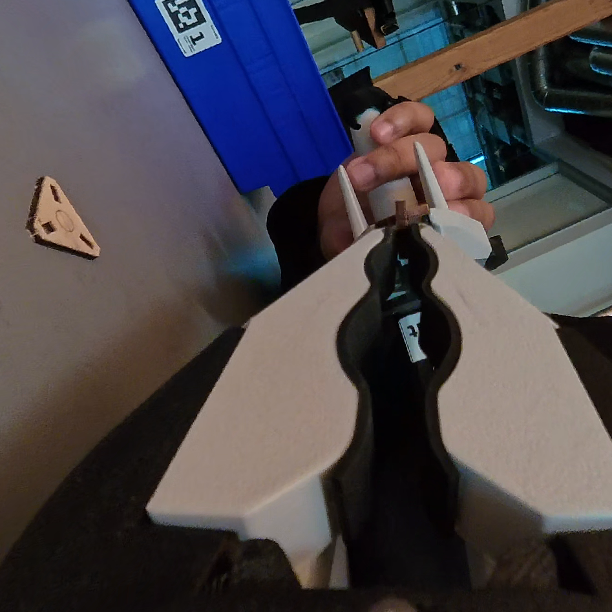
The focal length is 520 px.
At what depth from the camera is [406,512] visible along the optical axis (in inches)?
12.84

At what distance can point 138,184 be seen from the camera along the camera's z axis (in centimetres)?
26.4

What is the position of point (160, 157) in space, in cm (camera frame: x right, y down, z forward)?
(-7.7, -8.5, 31.1)

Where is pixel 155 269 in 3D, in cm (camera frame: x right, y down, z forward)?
(-6.0, -1.6, 24.0)

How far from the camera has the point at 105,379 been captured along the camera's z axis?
0.576 feet

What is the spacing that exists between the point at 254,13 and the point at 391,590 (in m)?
0.40

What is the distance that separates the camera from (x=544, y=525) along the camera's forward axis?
2.39 inches

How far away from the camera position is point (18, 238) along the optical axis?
165 millimetres

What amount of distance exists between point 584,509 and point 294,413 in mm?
42

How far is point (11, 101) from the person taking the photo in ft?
0.63

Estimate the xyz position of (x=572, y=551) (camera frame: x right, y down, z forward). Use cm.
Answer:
(3.2, 2.9, 5.8)

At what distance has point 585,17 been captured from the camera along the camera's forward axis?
254.1 centimetres

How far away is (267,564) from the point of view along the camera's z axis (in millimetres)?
62

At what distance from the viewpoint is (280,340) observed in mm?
95
